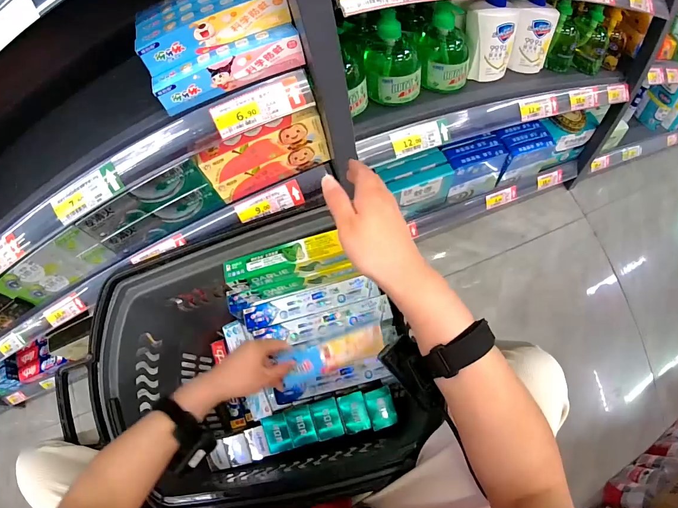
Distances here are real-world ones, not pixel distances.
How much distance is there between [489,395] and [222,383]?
0.955ft

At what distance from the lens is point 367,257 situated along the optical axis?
0.290 m

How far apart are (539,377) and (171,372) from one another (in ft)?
2.018

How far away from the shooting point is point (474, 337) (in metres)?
0.261

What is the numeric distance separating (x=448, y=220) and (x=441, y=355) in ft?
1.973

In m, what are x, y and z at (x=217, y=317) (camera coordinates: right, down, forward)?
(-0.255, 0.132, 0.735)

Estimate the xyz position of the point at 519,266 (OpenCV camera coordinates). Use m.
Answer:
(0.472, 0.017, 0.869)

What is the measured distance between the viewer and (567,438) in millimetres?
765

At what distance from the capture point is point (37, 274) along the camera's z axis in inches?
16.70

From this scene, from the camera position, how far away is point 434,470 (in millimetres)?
307

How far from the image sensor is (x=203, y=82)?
0.314 meters

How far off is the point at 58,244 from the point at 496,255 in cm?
92.5

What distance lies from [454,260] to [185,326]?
636 millimetres

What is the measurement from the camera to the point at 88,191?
33.4cm

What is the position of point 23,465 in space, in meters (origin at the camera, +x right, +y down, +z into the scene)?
(-0.425, 0.275, 0.291)

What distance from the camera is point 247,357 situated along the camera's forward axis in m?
0.427

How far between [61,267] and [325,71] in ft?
1.545

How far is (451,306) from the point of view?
27.6 cm
